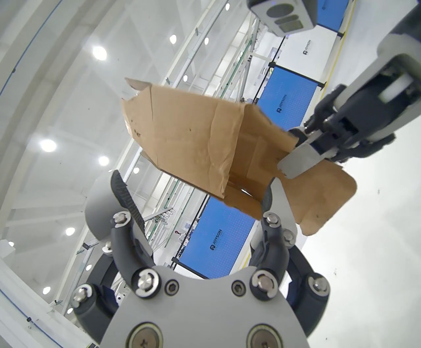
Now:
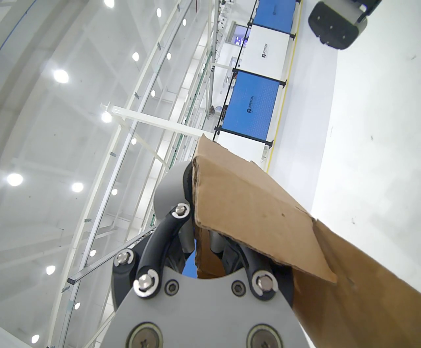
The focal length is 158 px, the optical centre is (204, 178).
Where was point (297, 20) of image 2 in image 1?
[348, 18]
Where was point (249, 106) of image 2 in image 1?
[280, 105]
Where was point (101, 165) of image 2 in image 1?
[127, 144]
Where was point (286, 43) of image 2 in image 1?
[332, 42]
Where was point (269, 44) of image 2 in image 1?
[313, 41]
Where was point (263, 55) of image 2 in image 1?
[304, 52]
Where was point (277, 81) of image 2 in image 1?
[315, 82]
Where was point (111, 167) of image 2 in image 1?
[136, 147]
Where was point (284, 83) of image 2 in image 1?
[322, 85]
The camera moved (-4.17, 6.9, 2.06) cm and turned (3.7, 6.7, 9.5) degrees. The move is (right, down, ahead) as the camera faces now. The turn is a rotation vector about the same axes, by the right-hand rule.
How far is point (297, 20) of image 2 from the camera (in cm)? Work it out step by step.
Same point in image 1: (348, 18)
Lens distortion: too large to triangulate
Estimated depth ≈ 351.3 cm
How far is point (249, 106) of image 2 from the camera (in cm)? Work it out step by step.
Same point in image 1: (280, 105)
Lens distortion: small
Corrected for the turn = (280, 105) rotated by (-3.7, -6.7, -9.5) degrees = (246, 111)
Disparity in y = 111 − 106 = 5 px, too small to triangulate
Estimated depth ≈ 315.6 cm
